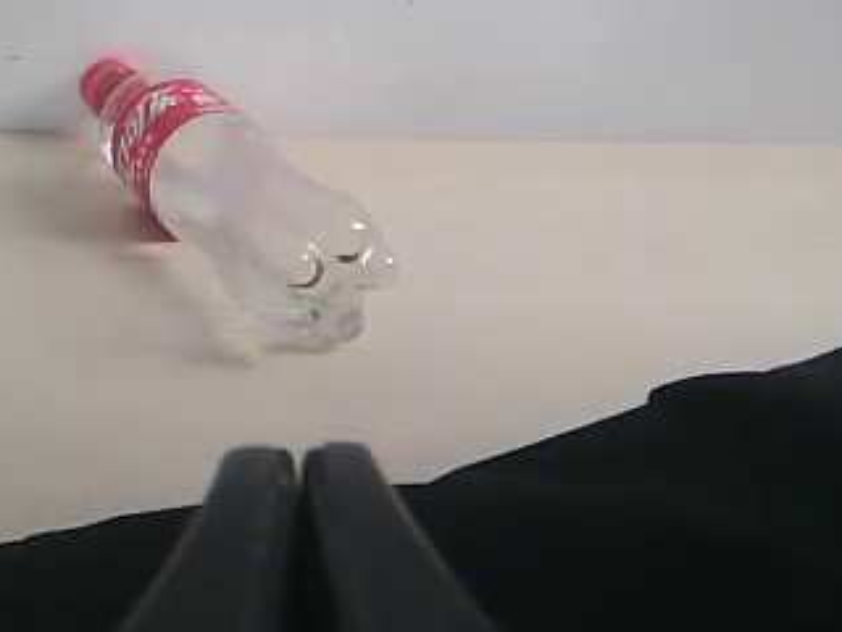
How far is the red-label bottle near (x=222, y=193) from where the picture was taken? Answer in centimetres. 56.2
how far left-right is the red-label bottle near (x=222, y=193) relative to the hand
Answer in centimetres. left 2.3
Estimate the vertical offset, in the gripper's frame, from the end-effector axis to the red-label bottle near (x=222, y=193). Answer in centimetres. down 12.7
